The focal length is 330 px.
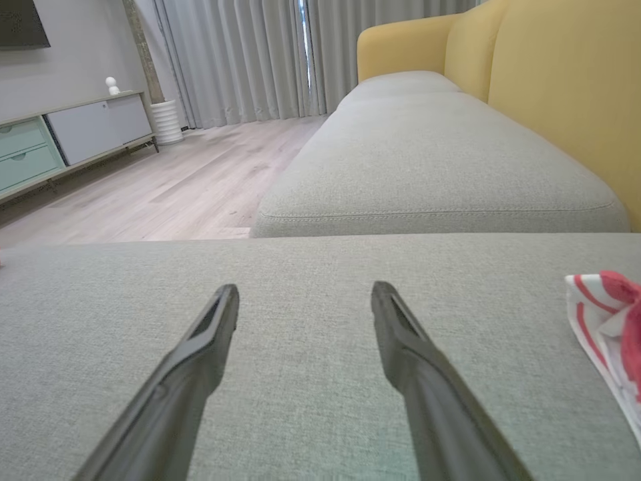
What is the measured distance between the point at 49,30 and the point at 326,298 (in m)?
3.150

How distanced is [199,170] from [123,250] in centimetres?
190.7

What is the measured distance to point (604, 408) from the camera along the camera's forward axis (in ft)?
0.492

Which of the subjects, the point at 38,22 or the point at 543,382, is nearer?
the point at 543,382

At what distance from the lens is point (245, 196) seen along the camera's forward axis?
5.253 feet

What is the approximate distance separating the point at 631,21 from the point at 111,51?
341.7 centimetres

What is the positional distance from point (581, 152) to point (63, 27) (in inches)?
127.18

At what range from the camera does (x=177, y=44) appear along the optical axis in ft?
11.179

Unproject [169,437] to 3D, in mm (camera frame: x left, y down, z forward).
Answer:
(29, 38, 58)

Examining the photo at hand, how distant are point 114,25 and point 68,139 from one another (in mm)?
1450

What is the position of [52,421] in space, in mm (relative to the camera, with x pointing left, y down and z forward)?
(152, 102, 166)

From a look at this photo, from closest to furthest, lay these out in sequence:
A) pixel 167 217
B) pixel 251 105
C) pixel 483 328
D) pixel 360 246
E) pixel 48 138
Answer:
pixel 483 328 < pixel 360 246 < pixel 167 217 < pixel 48 138 < pixel 251 105

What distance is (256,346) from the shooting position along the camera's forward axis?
20.1 centimetres

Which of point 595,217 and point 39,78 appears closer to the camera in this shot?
point 595,217

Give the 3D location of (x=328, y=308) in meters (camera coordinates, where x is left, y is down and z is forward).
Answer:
(-0.006, 0.048, 0.229)

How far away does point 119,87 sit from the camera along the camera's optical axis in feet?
9.265

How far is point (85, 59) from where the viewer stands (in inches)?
99.10

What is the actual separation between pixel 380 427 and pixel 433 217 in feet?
1.199

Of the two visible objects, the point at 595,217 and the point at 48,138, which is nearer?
the point at 595,217

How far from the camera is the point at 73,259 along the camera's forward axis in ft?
1.205

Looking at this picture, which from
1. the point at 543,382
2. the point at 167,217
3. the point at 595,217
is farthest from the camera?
the point at 167,217

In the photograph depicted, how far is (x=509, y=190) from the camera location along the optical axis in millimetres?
470

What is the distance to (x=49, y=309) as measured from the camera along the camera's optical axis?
266mm
